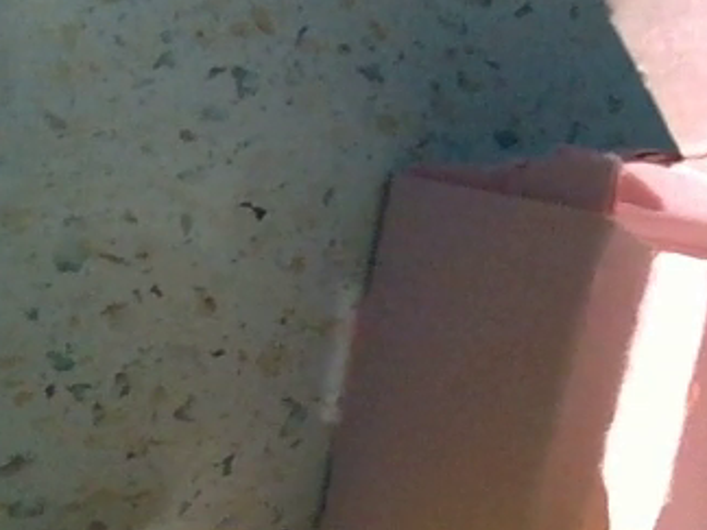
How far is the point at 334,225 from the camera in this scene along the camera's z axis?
0.109 meters

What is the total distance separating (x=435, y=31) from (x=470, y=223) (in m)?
0.032

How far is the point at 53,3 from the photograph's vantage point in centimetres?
8.9

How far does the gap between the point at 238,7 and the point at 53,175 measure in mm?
28

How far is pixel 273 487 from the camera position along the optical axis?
112 millimetres

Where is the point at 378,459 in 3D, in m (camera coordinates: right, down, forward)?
(0.003, 0.024, 0.104)

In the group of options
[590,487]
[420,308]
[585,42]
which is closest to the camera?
[590,487]

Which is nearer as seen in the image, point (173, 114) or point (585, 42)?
point (173, 114)

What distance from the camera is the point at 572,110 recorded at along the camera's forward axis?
0.409ft

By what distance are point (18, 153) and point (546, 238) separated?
5.5 centimetres

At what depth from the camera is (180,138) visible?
0.321ft

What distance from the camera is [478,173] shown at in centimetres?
9.7

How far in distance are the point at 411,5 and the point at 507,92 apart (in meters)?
0.019

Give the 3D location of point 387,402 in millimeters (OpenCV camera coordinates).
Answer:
(4, 17, 104)

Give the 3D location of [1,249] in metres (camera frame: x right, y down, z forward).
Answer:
(-0.037, -0.002, 0.091)

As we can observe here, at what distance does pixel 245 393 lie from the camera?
0.108 m

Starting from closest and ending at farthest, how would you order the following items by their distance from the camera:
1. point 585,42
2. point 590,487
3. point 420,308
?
point 590,487
point 420,308
point 585,42

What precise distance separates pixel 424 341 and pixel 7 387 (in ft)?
0.151

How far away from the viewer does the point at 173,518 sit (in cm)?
10.6

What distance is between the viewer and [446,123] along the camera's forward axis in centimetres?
11.4

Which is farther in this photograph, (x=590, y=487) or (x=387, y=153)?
(x=387, y=153)

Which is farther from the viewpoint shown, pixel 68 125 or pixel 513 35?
pixel 513 35
